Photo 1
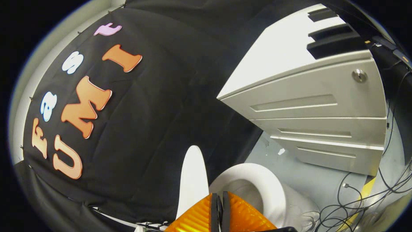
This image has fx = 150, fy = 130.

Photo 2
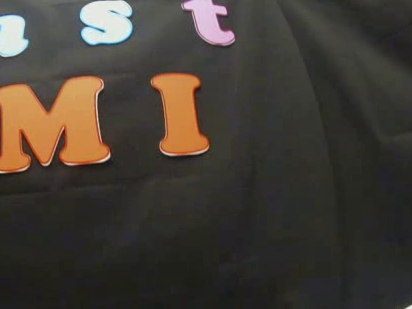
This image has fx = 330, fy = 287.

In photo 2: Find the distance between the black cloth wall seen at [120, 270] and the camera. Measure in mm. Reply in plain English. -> Roughly 972 mm from the viewpoint.
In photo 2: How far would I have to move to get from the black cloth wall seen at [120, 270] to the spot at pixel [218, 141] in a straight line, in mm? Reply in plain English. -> It comes to 599 mm.
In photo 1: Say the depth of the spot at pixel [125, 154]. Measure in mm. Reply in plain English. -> 883 mm, roughly.
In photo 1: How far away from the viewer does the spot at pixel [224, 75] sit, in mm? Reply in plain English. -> 1078 mm.
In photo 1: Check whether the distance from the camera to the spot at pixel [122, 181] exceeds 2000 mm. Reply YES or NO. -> NO
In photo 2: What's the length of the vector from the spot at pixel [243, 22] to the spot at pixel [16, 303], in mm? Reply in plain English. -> approx 1545 mm
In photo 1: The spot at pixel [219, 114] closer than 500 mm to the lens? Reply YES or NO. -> NO
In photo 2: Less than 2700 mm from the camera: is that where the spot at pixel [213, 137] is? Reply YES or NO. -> YES
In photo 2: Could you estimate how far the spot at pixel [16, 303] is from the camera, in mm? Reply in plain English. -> Its depth is about 882 mm.
